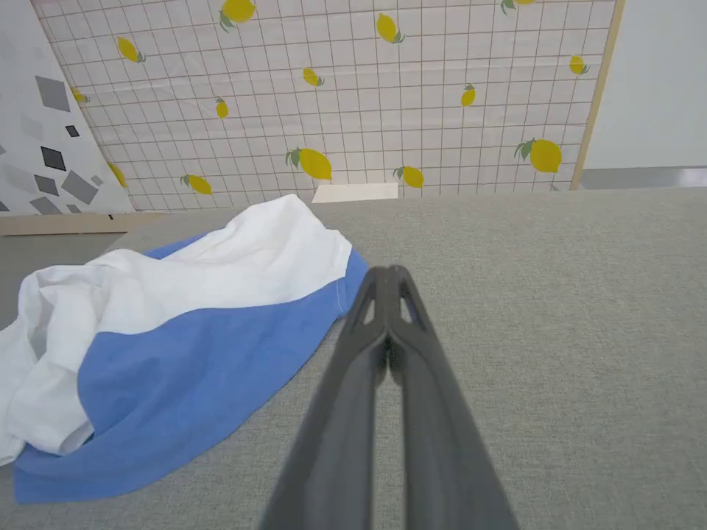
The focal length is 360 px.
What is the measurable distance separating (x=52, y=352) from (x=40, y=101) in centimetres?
102.0

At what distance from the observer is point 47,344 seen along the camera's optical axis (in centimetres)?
24.7

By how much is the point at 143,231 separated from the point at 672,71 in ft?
4.106

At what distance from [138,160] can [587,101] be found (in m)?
1.156

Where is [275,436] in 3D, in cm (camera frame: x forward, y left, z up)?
(22.5, 4.8, -10.5)

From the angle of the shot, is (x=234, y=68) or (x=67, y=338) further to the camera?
(x=234, y=68)

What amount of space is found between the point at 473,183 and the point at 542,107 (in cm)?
23.8

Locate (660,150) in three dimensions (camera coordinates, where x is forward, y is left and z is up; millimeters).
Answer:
(976, -910, 339)

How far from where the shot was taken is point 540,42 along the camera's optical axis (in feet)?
2.357

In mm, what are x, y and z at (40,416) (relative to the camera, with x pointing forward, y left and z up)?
(220, 187, -91)

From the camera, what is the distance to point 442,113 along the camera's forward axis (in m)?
0.836

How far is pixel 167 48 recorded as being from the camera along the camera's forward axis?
2.647ft

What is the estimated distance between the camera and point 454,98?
2.661ft

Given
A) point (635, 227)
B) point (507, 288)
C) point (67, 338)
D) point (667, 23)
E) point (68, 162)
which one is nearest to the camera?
point (67, 338)

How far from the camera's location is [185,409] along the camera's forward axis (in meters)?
0.220

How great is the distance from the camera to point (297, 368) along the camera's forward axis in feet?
0.836

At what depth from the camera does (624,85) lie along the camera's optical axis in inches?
34.61

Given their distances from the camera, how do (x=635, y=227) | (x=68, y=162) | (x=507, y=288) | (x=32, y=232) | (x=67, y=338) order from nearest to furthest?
1. (x=67, y=338)
2. (x=507, y=288)
3. (x=635, y=227)
4. (x=68, y=162)
5. (x=32, y=232)

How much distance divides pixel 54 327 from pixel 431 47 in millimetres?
811

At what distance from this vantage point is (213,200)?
1056mm

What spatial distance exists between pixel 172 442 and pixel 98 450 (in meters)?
0.039

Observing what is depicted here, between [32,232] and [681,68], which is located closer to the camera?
[681,68]
